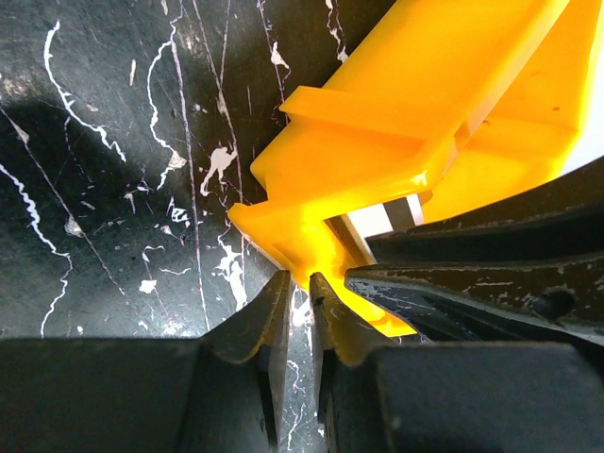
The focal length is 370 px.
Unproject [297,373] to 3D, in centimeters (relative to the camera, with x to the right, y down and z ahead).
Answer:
(-0.4, 9.3, 23.9)

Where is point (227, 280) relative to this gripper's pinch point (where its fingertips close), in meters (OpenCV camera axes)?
(-0.033, 0.004, 0.020)

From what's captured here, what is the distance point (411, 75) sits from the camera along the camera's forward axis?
132 mm

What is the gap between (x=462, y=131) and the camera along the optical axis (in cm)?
10.5

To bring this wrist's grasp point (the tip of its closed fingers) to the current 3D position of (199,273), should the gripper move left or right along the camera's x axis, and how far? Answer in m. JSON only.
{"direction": "left", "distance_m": 0.042}

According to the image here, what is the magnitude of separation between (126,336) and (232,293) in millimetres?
49

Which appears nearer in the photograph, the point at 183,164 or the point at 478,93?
the point at 478,93

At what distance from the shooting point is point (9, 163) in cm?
9.9

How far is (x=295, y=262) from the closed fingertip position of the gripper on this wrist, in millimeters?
9

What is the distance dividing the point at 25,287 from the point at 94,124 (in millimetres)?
54

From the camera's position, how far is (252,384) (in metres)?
0.070

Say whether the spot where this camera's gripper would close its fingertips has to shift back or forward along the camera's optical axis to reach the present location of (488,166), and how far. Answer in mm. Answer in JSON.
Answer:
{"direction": "forward", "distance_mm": 74}

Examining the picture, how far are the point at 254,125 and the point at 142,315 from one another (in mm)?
87

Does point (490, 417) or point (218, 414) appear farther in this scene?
point (218, 414)

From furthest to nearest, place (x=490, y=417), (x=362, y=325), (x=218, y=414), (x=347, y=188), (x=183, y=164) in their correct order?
(x=183, y=164), (x=347, y=188), (x=362, y=325), (x=218, y=414), (x=490, y=417)

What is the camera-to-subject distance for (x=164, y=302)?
0.149m

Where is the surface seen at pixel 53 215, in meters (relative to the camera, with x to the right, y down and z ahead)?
(-0.076, -0.004, 0.110)

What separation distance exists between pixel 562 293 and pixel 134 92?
13.1 cm

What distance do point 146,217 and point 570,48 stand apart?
0.217 meters

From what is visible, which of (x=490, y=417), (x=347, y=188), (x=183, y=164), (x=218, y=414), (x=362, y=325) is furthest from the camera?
(x=183, y=164)

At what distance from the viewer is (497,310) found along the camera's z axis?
98mm

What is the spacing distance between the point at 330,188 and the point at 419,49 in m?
0.072

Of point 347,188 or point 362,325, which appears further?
point 347,188

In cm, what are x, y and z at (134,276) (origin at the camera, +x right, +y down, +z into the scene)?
(-6.3, 1.7, 13.6)

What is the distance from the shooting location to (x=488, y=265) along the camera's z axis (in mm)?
110

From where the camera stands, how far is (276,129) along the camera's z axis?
15.7 cm

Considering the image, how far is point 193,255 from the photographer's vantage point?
0.495 ft
